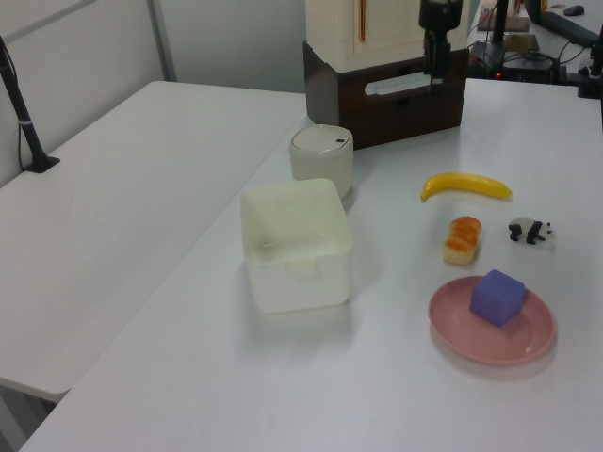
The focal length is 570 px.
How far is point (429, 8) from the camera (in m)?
1.016
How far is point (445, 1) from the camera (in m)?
1.004
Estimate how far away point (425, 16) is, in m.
1.030
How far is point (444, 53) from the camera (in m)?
1.024
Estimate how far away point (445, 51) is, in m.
1.022
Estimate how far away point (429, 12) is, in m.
1.020
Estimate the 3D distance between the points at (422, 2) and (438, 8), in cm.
3.6
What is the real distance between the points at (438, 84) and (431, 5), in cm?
14.1
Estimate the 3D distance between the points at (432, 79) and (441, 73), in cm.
3.0
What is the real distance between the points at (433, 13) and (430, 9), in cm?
0.9
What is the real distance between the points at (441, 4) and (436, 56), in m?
0.105
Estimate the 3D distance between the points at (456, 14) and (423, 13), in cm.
5.8
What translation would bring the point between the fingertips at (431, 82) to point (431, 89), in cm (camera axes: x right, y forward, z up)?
-1.0, -4.2, -2.5
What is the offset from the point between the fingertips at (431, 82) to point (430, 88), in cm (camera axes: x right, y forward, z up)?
-1.2, -4.5, -2.2
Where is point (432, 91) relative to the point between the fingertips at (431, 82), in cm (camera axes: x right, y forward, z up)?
-0.7, -4.6, -2.9
